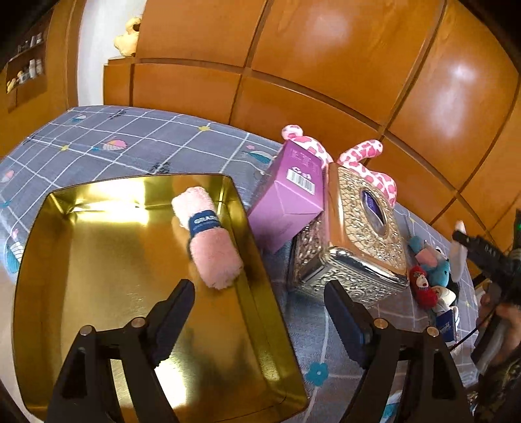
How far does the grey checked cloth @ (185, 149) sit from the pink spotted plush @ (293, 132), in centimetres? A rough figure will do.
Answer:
21cm
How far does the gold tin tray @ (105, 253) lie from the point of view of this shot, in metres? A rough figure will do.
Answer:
0.19m
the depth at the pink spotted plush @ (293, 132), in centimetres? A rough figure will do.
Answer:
29cm
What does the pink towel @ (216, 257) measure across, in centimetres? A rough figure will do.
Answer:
4cm
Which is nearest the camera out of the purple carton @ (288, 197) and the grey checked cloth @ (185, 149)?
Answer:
the purple carton
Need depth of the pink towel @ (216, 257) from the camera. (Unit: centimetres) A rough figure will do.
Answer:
19cm
